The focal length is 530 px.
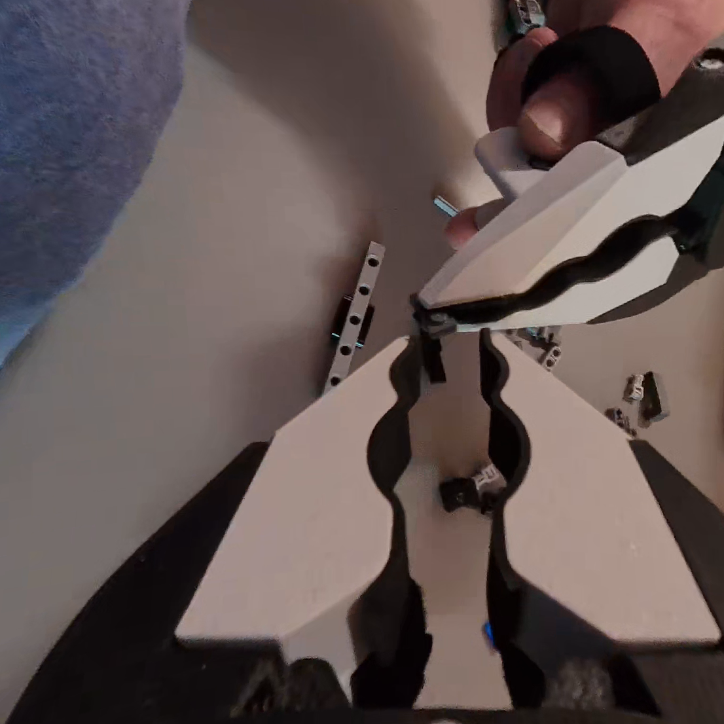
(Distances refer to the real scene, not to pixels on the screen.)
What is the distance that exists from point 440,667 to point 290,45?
321 mm

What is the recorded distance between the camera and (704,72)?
0.424 feet

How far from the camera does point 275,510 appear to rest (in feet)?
0.269

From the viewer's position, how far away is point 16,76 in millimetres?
127

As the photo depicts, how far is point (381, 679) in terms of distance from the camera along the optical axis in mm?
239

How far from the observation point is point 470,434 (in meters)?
0.275

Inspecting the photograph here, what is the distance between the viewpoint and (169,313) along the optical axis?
0.248 m

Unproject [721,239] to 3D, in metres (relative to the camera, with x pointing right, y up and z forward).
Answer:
(0.132, 0.044, 0.174)

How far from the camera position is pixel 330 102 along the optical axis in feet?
0.949

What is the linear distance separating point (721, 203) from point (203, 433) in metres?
0.219

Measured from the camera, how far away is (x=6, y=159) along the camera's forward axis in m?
0.137

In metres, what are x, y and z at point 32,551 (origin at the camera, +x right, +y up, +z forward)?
(-0.119, -0.073, 0.218)

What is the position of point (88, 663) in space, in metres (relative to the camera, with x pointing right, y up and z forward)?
(-0.030, -0.035, 0.065)

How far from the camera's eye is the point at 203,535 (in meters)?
0.080
